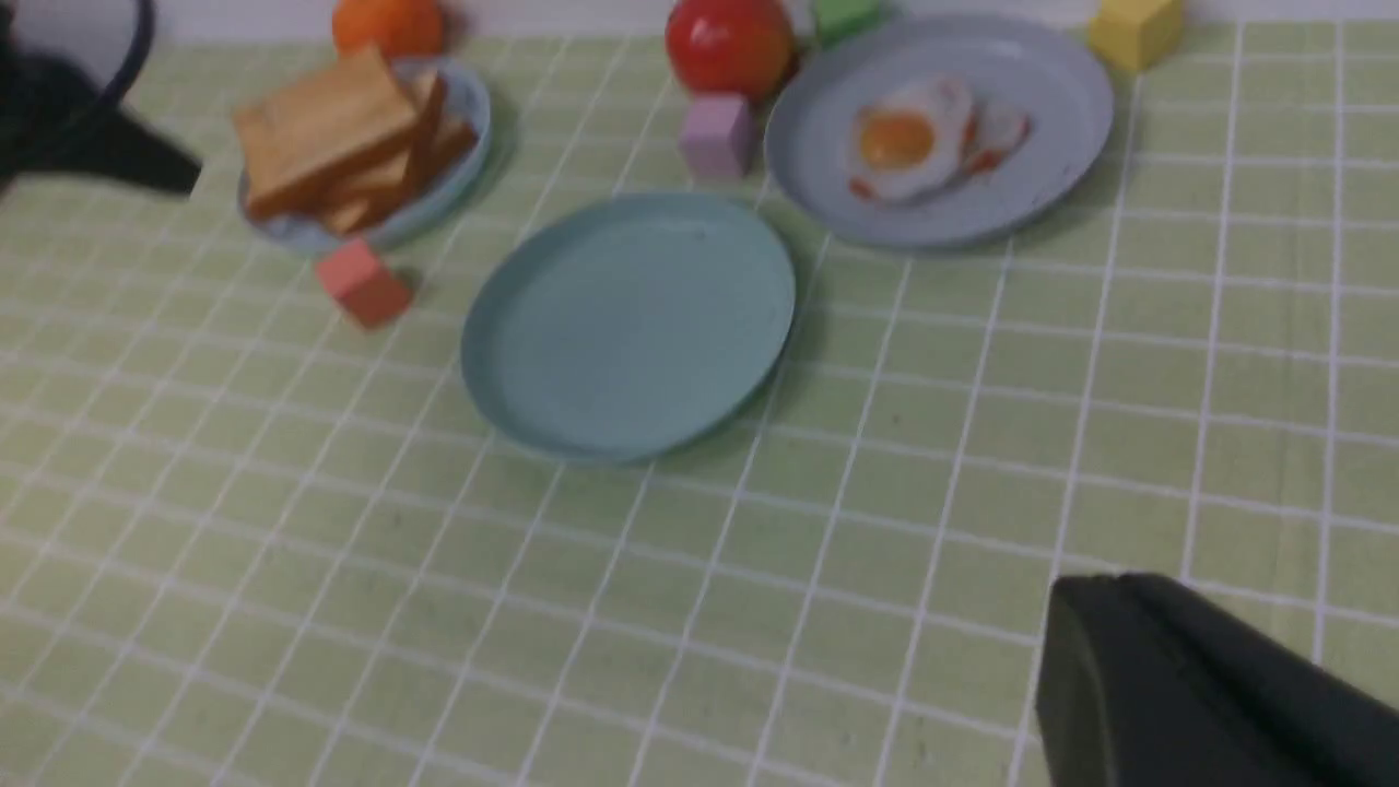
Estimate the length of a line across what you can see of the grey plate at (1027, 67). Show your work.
Actual size ≈ 18.7 cm
Endpoints: (766, 131), (1108, 131)
Size in the image = 1108 − 766 = 342 px
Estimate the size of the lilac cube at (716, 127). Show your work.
Actual size ≈ 4.8 cm
Endpoints: (716, 94), (716, 178)
Size in the image = 178 − 94 = 84 px
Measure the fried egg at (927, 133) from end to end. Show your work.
Actual size ≈ 7.3 cm
Endpoints: (847, 163), (975, 116)
Size in the image = √((975 − 847)² + (163 − 116)²) = 136 px
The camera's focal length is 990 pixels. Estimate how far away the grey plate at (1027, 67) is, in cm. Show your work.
Depth = focal length × actual size ÷ size in the image = 990 × 18.7 ÷ 342 = 54.1 cm
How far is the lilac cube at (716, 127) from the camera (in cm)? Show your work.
Depth = focal length × actual size ÷ size in the image = 990 × 4.8 ÷ 84 = 56.6 cm
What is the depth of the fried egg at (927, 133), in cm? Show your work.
Depth = focal length × actual size ÷ size in the image = 990 × 7.3 ÷ 136 = 53.1 cm
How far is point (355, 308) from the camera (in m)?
0.58
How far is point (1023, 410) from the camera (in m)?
0.46
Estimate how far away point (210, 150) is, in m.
0.76
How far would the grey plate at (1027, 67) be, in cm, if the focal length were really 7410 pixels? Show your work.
Depth = focal length × actual size ÷ size in the image = 7410 × 18.7 ÷ 342 = 405.2 cm
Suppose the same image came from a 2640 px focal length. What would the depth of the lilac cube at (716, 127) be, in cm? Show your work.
Depth = focal length × actual size ÷ size in the image = 2640 × 4.8 ÷ 84 = 150.9 cm
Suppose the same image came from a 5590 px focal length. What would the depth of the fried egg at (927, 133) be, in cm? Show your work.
Depth = focal length × actual size ÷ size in the image = 5590 × 7.3 ÷ 136 = 300.1 cm
